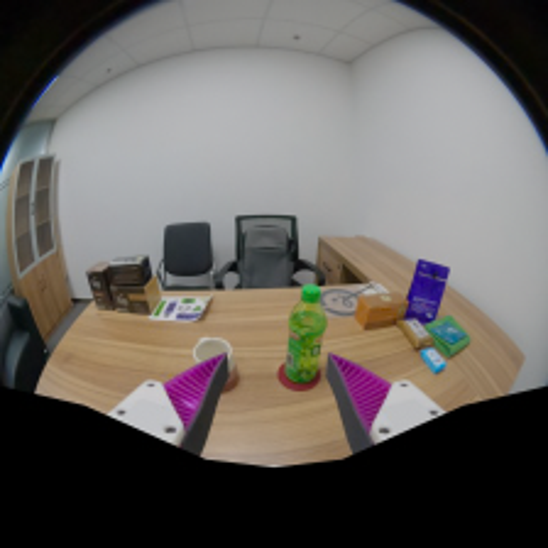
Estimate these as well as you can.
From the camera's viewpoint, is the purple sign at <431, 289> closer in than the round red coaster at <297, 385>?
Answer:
no
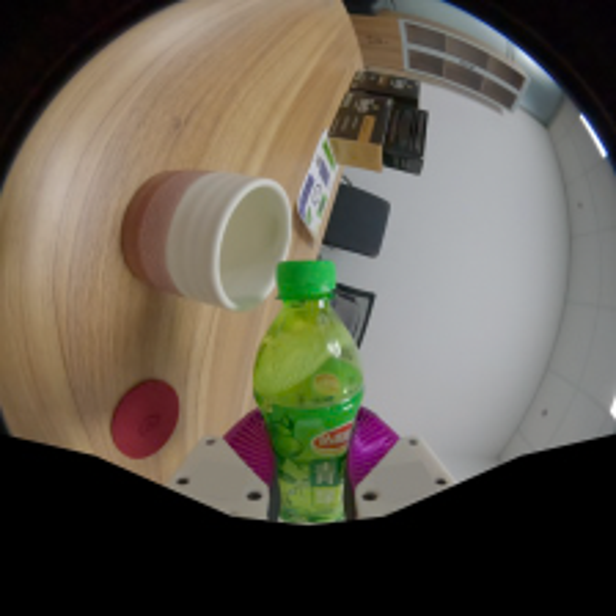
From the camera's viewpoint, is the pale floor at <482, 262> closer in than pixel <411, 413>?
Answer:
yes
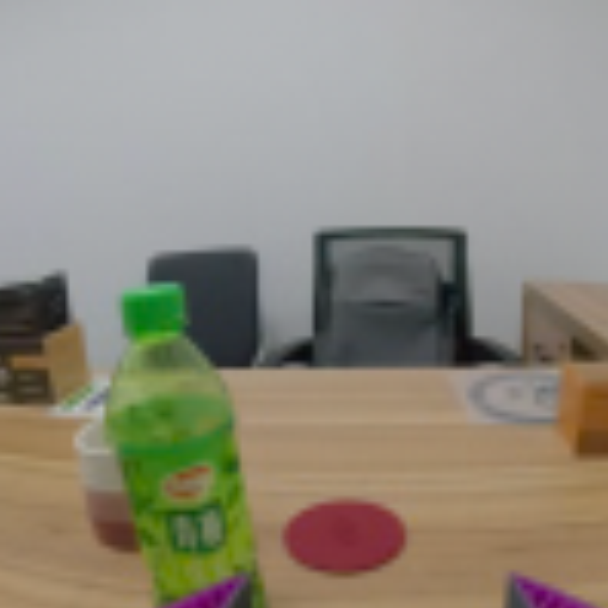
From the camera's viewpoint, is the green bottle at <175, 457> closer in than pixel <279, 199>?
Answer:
yes
